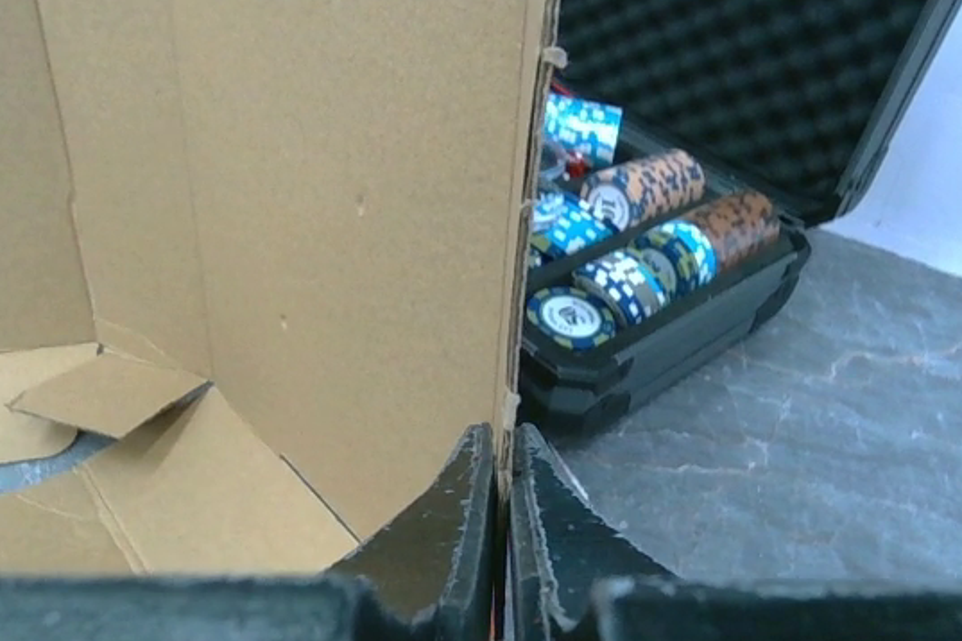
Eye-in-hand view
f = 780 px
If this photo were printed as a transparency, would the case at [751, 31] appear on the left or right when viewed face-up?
Right.
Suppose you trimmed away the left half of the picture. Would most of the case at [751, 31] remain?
Yes.
